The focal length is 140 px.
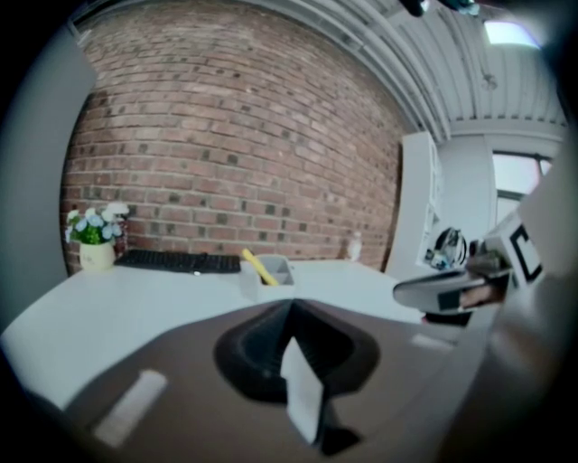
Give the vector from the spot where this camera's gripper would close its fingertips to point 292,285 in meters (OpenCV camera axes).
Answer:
(-0.003, 0.074, 0.204)

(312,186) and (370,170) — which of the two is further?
(370,170)

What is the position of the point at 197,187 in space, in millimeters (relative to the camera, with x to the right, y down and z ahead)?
(-335, -161, 423)

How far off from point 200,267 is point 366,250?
102.2 cm

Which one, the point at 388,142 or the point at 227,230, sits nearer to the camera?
the point at 227,230

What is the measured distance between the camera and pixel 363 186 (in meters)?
0.807

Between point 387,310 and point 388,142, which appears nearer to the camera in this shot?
point 387,310

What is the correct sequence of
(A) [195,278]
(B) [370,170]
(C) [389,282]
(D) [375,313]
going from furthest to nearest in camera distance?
(B) [370,170] → (C) [389,282] → (A) [195,278] → (D) [375,313]

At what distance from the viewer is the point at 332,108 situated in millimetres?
601

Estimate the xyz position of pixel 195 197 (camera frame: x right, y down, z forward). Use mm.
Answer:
(-343, -125, 427)

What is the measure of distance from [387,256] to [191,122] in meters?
1.682

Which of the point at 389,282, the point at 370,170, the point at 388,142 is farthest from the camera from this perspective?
the point at 388,142

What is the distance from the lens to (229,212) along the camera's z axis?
49.3 cm

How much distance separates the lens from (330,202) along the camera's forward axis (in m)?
0.700

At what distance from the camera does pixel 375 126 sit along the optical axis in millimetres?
786

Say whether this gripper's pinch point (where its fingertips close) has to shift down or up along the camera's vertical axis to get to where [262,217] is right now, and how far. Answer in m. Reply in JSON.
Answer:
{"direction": "up", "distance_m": 0.114}

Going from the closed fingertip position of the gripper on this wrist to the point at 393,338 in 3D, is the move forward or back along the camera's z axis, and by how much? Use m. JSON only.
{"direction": "back", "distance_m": 0.074}

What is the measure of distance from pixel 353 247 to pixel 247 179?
64.3 cm

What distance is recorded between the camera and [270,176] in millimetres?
537

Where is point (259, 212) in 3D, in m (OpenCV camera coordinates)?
(-0.126, -0.078, 0.547)

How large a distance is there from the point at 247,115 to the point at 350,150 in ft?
1.979

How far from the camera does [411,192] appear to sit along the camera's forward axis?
896mm

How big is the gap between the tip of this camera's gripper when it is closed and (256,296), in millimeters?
224

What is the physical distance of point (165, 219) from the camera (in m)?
0.389

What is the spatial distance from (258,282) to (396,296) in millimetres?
254

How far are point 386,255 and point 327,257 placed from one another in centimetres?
81.8

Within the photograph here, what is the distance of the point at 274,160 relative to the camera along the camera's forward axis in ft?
1.734
